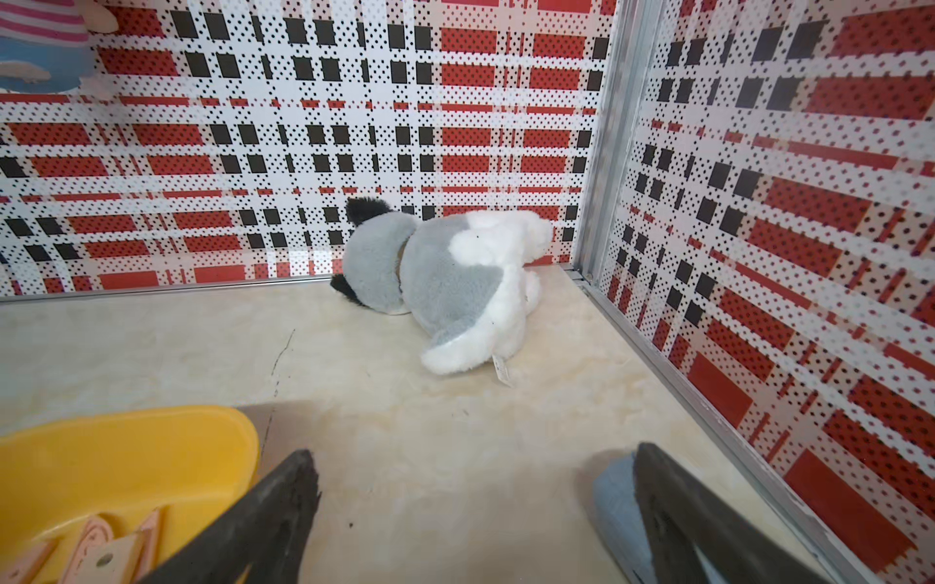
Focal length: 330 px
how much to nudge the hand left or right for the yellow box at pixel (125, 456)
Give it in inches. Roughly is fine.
left by 9 inches
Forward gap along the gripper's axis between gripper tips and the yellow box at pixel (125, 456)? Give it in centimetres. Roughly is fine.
approximately 8 centimetres
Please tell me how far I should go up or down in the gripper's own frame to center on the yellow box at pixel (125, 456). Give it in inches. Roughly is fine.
down by 4 inches
